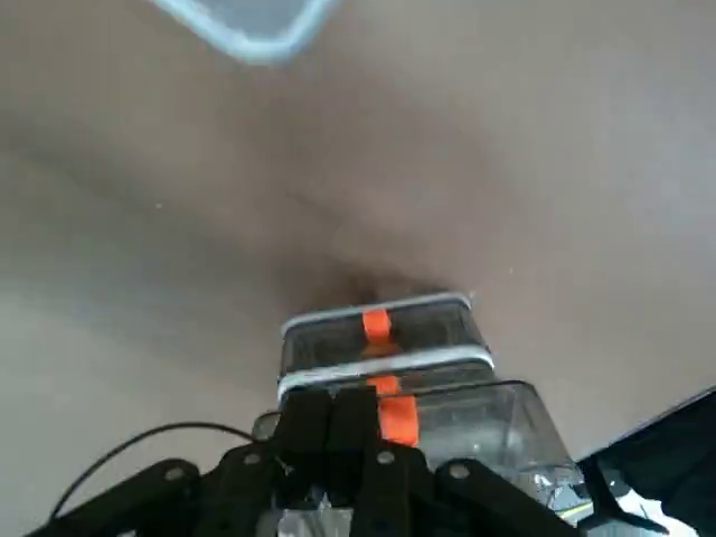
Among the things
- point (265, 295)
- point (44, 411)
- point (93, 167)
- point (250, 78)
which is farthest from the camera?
point (44, 411)

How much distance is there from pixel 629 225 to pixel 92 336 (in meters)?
0.36

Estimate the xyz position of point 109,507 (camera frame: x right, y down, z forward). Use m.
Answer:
(-0.051, 0.048, 0.087)

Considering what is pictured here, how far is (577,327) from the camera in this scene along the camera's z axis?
1.063 ft

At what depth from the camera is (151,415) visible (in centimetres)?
35.3

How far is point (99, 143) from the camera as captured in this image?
217 mm

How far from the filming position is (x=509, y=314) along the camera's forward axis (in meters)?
0.31

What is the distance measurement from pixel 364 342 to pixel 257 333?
0.273 feet

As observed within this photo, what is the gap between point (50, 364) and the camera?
1.012 ft

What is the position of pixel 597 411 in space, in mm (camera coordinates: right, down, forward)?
(218, 127, 396)

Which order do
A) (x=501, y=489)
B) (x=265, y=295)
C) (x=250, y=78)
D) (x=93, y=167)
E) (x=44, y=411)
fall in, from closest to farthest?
1. (x=501, y=489)
2. (x=250, y=78)
3. (x=93, y=167)
4. (x=265, y=295)
5. (x=44, y=411)

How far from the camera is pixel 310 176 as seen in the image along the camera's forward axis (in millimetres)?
236

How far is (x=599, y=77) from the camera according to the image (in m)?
0.21

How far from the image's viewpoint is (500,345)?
331 mm

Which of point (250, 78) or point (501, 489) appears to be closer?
point (501, 489)

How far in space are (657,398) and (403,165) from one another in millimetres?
338

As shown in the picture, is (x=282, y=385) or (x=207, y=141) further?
(x=282, y=385)

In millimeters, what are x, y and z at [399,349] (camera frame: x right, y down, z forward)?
(23, 46, 260)

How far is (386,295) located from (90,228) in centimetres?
18.3

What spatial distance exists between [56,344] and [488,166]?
1.010ft

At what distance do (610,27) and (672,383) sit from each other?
12.49 inches

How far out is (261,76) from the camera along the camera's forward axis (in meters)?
0.20

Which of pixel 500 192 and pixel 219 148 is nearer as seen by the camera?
pixel 219 148
